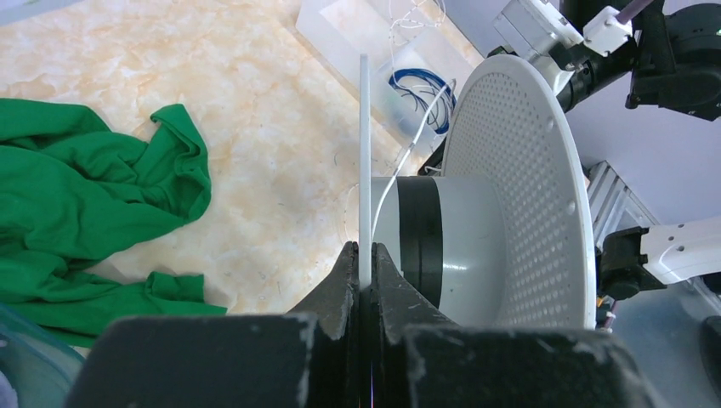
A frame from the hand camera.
Question: The point at (355, 70) is how far from the camera?
[1] 2049 millimetres
[2] 1056 millimetres
[3] 544 millimetres
[4] 3977 millimetres
Answer: [3] 544 millimetres

Question: Determine whether the point at (318, 126) is positioned farther from the camera than the point at (684, 62).
[1] Yes
[2] No
Answer: [1] Yes

Question: How far does the point at (576, 42) sit from the point at (356, 274)?
[1] 217 millimetres
[2] 126 millimetres
Answer: [1] 217 millimetres

Question: Please tell me the depth of the point at (356, 274) as seen from the camera.
[1] 108 millimetres
[2] 43 millimetres
[3] 68 millimetres
Answer: [1] 108 millimetres

Question: Which of the point at (576, 42) or the point at (390, 300) is the shorter distance from the camera?
[1] the point at (576, 42)
[2] the point at (390, 300)
Answer: [2] the point at (390, 300)

Question: If you measured straight from the point at (318, 126) to the point at (702, 201) with a ruler, what would you get?
[1] 1496 millimetres
[2] 766 millimetres
Answer: [2] 766 millimetres

